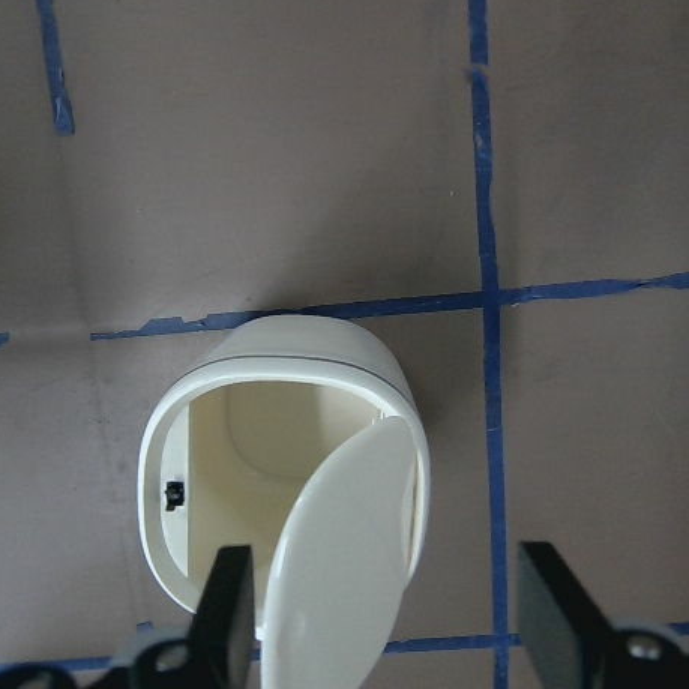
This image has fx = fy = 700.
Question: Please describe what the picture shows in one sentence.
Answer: The picture shows an open, empty white container with a hinged lid on a brownish-grey surface marked with strips of blue tape, with dark gripper fingers visible at the bottom edge.

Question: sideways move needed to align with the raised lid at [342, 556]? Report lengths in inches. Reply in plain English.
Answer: The side-to-side move that centers the gripper on the raised lid at [342, 556] is 0.3 inches left.

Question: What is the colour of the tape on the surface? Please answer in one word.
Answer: Blue

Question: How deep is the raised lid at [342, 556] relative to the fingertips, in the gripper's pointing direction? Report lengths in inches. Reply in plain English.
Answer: Looking down the gripper's axis, the fingertips are behind the raised lid at [342, 556] by 3.7 inches.

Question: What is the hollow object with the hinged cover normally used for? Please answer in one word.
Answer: Storage

